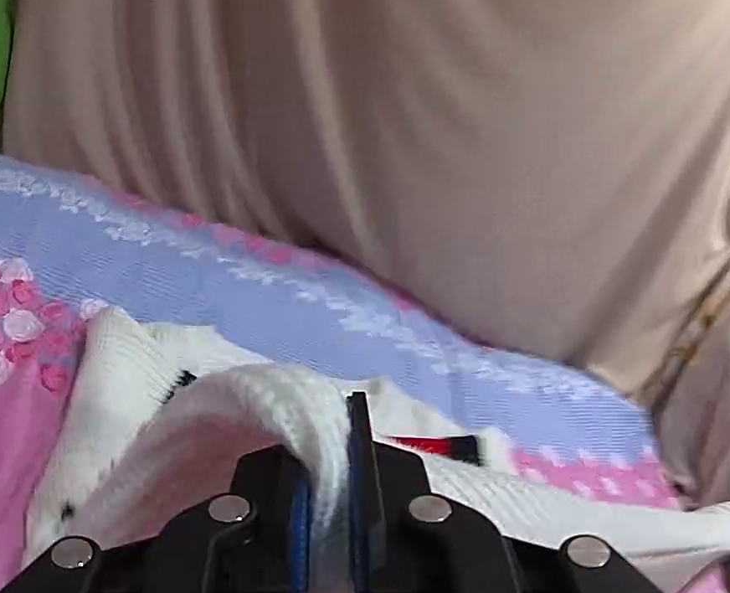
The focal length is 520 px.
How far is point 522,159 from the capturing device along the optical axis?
2.106ft

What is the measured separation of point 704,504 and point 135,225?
3.425ft

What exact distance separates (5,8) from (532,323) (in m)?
0.915

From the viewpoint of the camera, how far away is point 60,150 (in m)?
0.577

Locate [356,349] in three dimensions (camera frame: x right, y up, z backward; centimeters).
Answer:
(-1.0, -6.3, -60.7)

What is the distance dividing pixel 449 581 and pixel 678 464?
3.277ft

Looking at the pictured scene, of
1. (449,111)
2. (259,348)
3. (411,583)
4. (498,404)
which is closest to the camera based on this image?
(411,583)

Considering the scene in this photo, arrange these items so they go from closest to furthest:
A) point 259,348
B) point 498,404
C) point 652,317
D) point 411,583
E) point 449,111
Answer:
point 411,583
point 259,348
point 449,111
point 498,404
point 652,317

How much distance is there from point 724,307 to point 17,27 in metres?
1.281

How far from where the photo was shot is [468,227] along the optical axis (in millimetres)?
694

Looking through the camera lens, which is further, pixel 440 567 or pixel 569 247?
pixel 569 247

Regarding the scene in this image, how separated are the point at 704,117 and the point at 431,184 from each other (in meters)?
0.513

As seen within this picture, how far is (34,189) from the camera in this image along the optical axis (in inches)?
18.15

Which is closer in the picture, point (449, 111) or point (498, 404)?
point (449, 111)

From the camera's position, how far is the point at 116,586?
0.204ft

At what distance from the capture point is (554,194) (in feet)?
2.260

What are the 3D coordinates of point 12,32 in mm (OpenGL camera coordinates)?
(-440, 331, -474)

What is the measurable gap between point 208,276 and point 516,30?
45.6 centimetres

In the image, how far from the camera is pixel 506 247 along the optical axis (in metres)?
0.727

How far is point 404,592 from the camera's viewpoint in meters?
0.068

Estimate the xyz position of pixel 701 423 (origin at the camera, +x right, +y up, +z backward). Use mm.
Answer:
(654, -249, -821)

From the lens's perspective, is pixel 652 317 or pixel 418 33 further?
pixel 652 317

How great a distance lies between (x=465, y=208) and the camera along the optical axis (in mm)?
673
